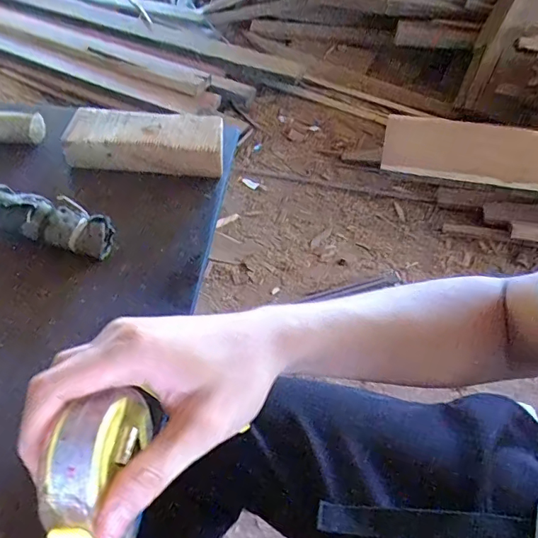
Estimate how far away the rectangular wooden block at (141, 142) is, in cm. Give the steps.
Edge pixels: (60, 137), (222, 147)
True span ~ 14.8 cm
Span in pixels = sqrt((222 - 60)**2 + (147 - 137)**2) = 162 px
Focal length ~ 470 px
Distance = focal length * true span / span in pixels = 470 * 14.8 / 162 = 42.9 cm
